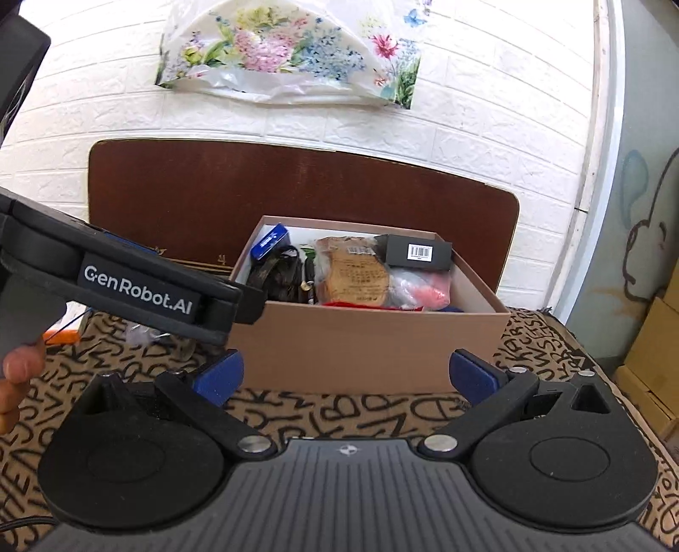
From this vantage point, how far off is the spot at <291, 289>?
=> ~0.309 metres
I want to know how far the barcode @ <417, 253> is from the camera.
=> ~0.342 metres
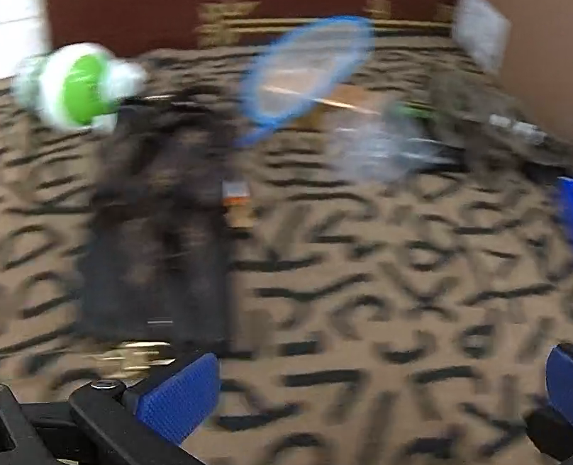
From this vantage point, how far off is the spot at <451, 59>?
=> ~0.444 metres
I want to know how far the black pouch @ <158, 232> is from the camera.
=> ~0.231 metres
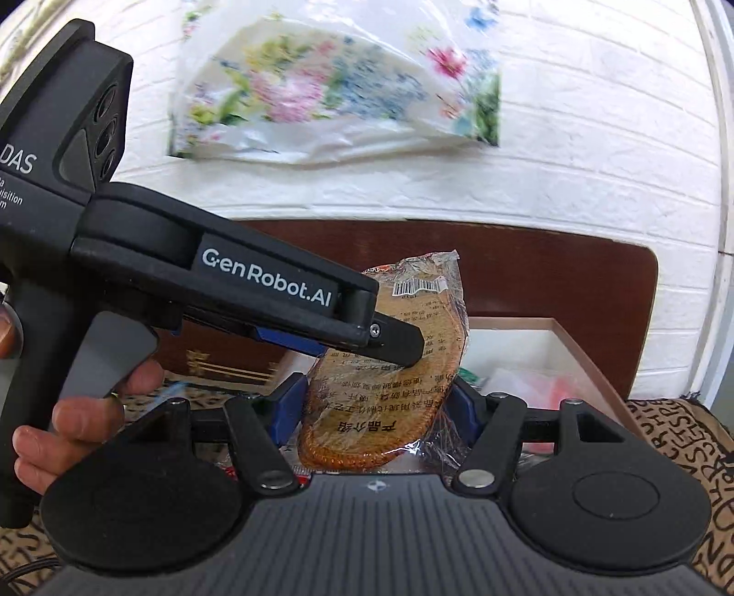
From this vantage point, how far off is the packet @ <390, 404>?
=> ~0.116 metres
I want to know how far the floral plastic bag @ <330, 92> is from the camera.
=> ~0.345 metres
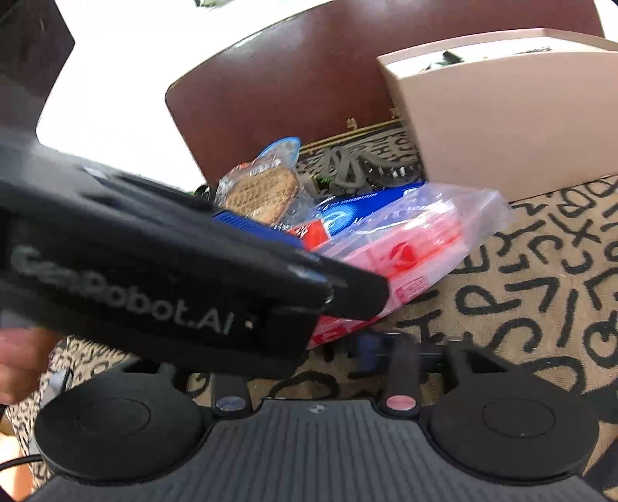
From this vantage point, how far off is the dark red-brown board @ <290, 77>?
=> ~0.386 metres
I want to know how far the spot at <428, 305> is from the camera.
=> ~0.145 metres
